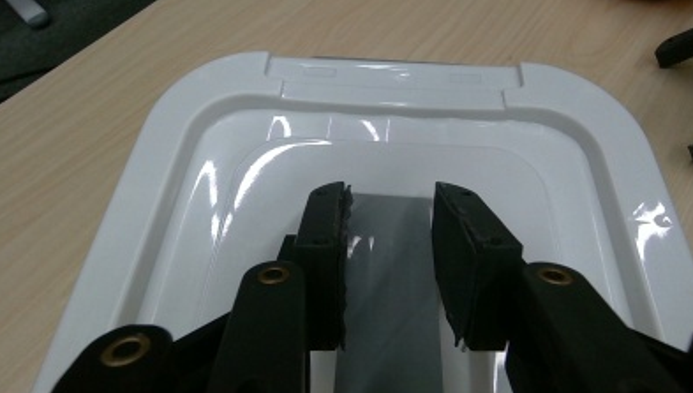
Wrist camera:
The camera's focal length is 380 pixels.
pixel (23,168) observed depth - 28.9 cm
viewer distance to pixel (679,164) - 26.6 cm
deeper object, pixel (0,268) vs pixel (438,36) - pixel (438,36)
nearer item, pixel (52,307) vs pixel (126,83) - pixel (52,307)
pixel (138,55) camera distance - 33.7 cm
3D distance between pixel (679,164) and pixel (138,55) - 43.8 cm
